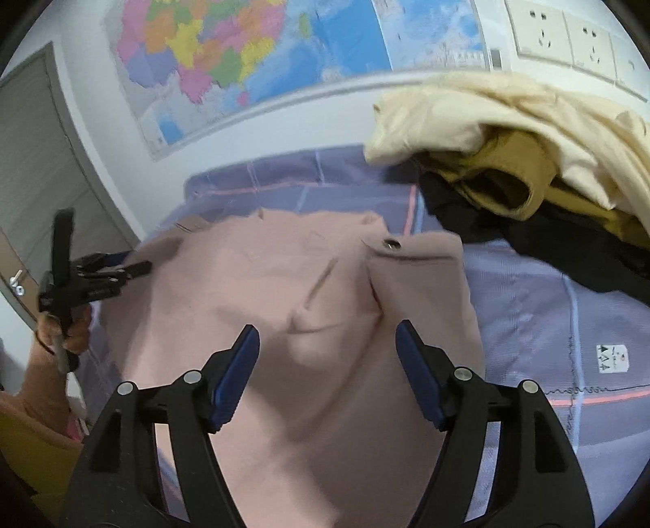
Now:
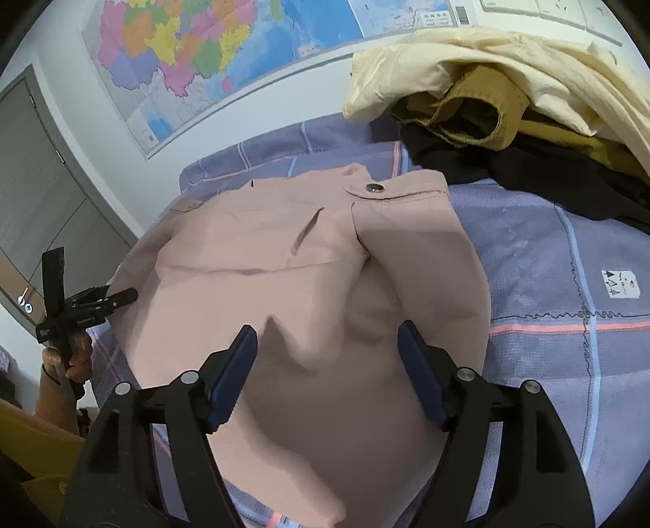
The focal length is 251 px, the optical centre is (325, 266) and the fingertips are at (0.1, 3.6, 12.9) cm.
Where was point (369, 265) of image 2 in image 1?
[380, 324]
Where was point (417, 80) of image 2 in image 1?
[449, 137]
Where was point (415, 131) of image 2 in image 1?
[436, 183]
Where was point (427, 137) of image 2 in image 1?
[447, 190]
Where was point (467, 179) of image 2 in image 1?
[481, 239]
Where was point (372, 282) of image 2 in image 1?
[381, 343]
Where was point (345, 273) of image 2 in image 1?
[357, 332]
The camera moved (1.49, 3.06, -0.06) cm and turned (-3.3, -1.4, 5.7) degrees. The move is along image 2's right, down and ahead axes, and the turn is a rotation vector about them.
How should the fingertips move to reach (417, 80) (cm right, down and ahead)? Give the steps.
In image 1: (449, 137)
Lens distortion: too large to triangulate
Depth by eye ≈ 15.8 cm
Right of the camera ≈ 7.8 cm
Down from the camera ≈ -15.8 cm
From the fingertips = (right, down, depth) - fingertips = (7.8, -15.8, 15.8) - (0.1, 3.6, 12.9) = (7.7, -19.4, 2.9) cm
Would the fingertips close on that exact spot? no
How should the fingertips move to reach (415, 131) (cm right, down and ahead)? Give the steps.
In image 1: (436, 183)
Lens distortion: too large to triangulate
Depth by eye ≈ 23.4 cm
Right of the camera ≈ 10.0 cm
Down from the camera ≈ -14.8 cm
From the fingertips = (right, down, depth) - fingertips = (10.0, -14.8, 23.4) - (0.1, 3.6, 12.9) = (9.9, -18.4, 10.5) cm
Would the fingertips close on that exact spot? no
